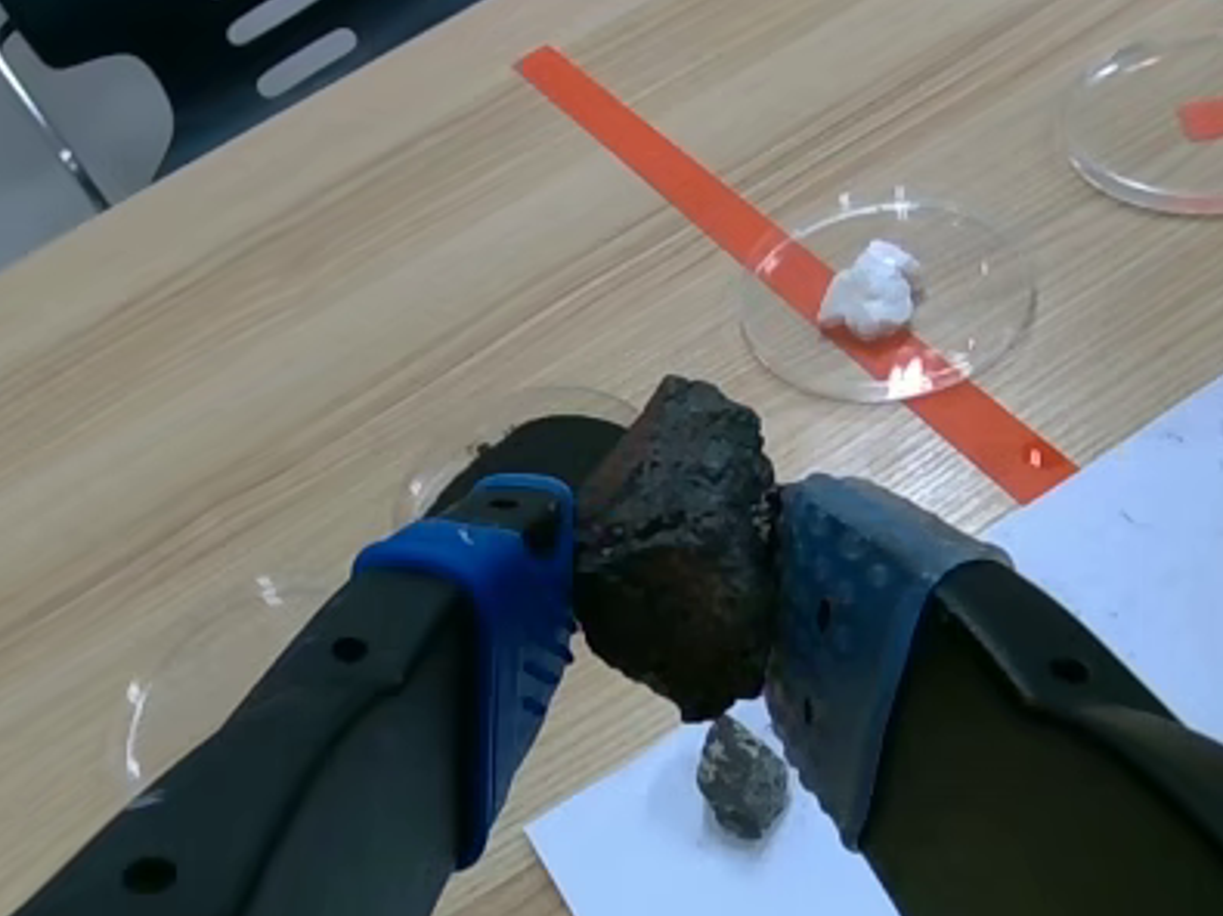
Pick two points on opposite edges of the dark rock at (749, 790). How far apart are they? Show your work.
Real span: about 2.6 cm
Edges: (703, 744), (777, 819)
Apparent span = sqrt((777 - 703)^2 + (819 - 744)^2) = 105 px
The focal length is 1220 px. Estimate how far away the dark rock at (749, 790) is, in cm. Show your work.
Depth = focal length * real span / apparent span = 1220 * 2.6 / 105 = 30.2 cm
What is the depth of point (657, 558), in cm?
12.9
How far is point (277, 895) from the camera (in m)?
0.08
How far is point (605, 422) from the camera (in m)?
0.39
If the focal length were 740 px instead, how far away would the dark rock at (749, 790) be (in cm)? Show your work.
Depth = focal length * real span / apparent span = 740 * 2.6 / 105 = 18.3 cm
